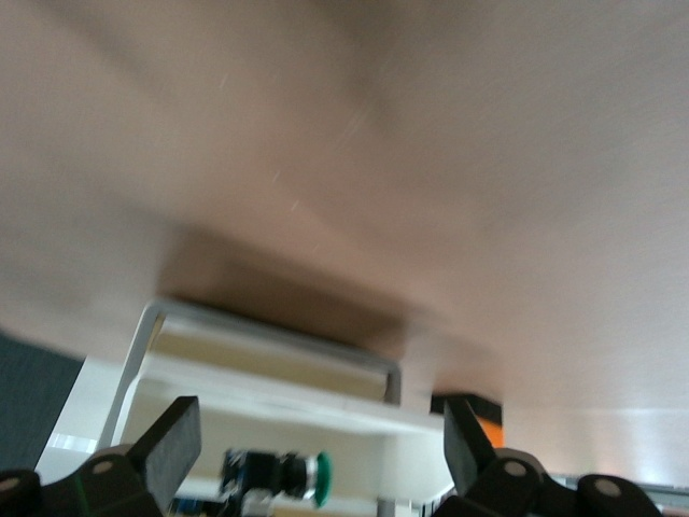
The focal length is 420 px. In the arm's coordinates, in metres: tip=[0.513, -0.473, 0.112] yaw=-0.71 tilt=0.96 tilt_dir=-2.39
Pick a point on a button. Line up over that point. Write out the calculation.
Button: pixel (285, 476)
Spot straight below the gripper: (359, 189)
Offset right in the picture: about -0.038 m
Offset up in the picture: about -0.179 m
Picture right, in the arm's axes = (cos(yaw), sin(yaw)) = (cos(-0.71), sin(-0.71)) = (0.758, -0.652)
Picture up, in the arm's axes = (-sin(yaw), cos(yaw)) = (0.652, 0.758)
Move = offset right * picture right + offset up * picture up = -0.038 * (0.758, -0.652) + (-0.179) * (0.652, 0.758) = (-0.146, -0.111) m
Target = tip + move = (0.513, -0.473) + (-0.146, -0.111) = (0.367, -0.584) m
Distance to move = sqrt((-0.146)^2 + (-0.111)^2) = 0.183 m
Lined up before the move (within 0.02 m)? 0.183 >= 0.02, so no
